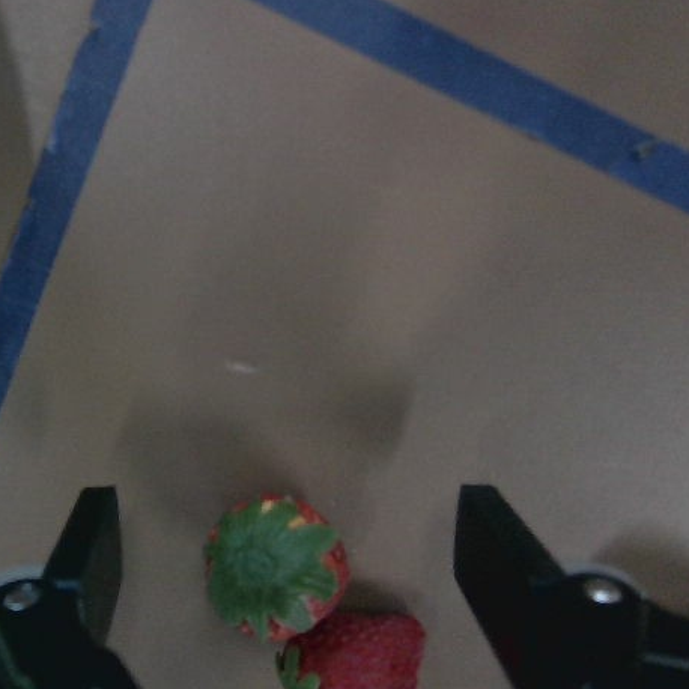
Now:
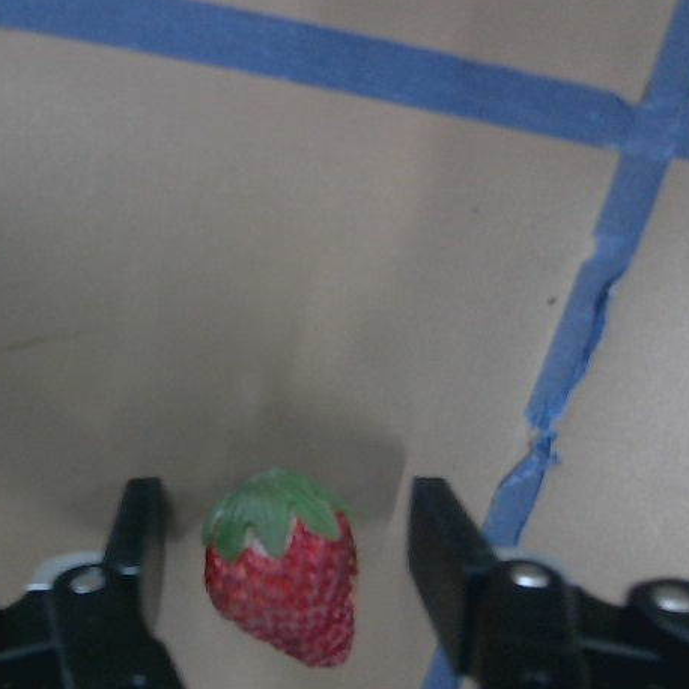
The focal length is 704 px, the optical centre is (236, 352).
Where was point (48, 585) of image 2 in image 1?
on the gripper
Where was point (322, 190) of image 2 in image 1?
out of view
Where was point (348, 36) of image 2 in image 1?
out of view
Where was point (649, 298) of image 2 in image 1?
out of view
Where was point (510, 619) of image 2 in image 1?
on the gripper
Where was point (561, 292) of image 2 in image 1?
out of view
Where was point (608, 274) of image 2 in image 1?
out of view
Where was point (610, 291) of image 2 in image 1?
out of view
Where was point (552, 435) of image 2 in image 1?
out of view
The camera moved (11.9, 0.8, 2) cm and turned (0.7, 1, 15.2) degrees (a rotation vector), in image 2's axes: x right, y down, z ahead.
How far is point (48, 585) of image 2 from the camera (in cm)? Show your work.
In image 1: it moves with the camera, so can't triangulate
Depth by eye ≈ 10.9 cm
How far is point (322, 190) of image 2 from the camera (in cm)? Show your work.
In image 1: out of view, so can't triangulate
Depth by eye ≈ 13.0 cm
